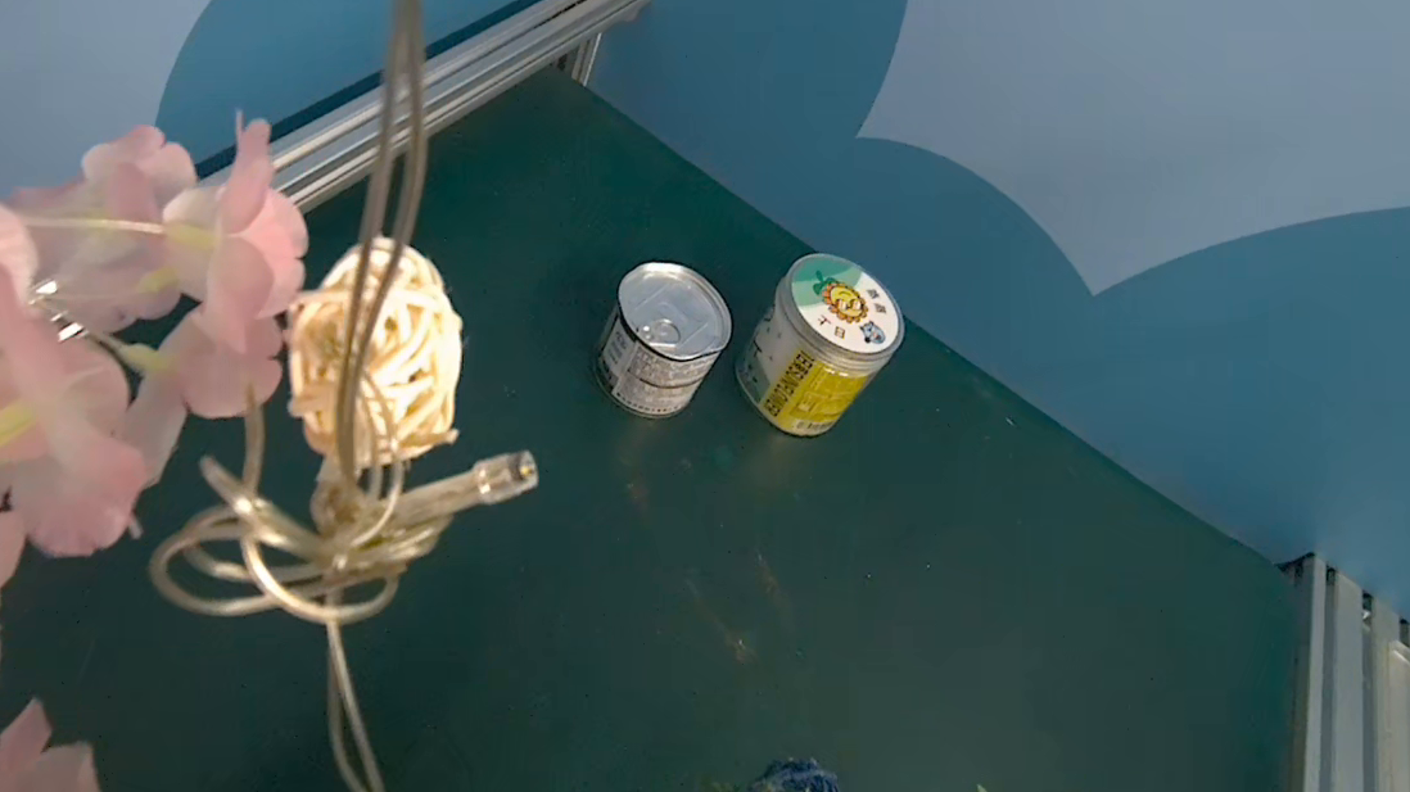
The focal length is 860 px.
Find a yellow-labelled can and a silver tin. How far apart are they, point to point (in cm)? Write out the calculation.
Yellow-labelled can: at (819, 348), depth ≈ 55.3 cm
Silver tin: at (665, 342), depth ≈ 53.7 cm
Difference across the image ≈ 10.0 cm
Depth difference = 55.3 − 53.7 = 1.6 cm
Straight-line distance = √(difference across the image² + depth difference²) = √(10.0² + 1.6²) = 10.1 cm
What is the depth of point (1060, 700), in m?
0.527
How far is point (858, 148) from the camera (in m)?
0.703
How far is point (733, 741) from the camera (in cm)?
44.7
